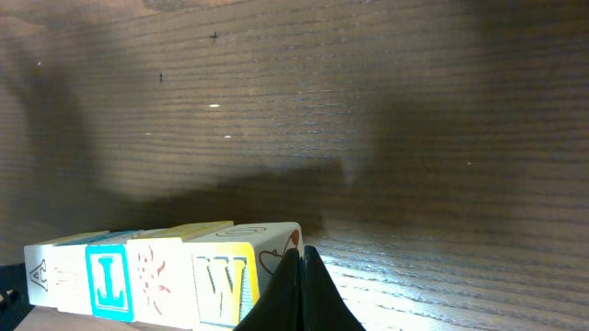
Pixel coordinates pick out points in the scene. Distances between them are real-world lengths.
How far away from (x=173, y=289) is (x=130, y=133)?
104 millimetres

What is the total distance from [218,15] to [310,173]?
3.67 inches

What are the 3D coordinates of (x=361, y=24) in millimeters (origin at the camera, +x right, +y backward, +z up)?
(30, -128, 60)

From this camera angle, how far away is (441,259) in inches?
4.61

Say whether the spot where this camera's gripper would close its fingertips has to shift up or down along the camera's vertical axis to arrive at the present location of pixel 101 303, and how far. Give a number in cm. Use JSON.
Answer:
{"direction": "down", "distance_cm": 2.2}

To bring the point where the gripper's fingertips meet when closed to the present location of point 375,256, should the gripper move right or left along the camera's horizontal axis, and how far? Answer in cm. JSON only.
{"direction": "right", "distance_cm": 3.5}

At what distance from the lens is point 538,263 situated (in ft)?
0.351

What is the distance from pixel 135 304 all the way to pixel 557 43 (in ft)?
0.592

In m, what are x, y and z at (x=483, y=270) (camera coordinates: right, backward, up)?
(0.073, -0.112, -0.041)

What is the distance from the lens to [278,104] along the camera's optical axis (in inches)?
5.50

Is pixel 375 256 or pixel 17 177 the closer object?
pixel 375 256

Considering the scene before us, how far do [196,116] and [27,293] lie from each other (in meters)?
0.127

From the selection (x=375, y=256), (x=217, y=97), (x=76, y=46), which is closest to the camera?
(x=375, y=256)

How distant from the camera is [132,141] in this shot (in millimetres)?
168

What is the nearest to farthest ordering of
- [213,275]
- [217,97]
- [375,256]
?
[213,275] → [375,256] → [217,97]

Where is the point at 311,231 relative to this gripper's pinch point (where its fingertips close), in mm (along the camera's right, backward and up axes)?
(9, -39, 5)

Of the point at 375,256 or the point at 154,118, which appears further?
the point at 154,118

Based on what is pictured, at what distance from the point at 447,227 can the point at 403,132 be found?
41 mm

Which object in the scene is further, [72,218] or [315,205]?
[72,218]

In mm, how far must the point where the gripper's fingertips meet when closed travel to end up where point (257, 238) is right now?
15

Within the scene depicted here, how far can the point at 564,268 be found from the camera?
0.105 metres

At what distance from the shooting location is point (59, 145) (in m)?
0.187

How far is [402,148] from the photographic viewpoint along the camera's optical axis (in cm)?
12.2

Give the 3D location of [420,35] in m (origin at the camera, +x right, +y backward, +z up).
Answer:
(0.052, -0.120, 0.052)

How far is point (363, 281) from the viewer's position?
12.7 centimetres

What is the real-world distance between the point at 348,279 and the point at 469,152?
7.2 cm

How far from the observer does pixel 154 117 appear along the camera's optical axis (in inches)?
6.43
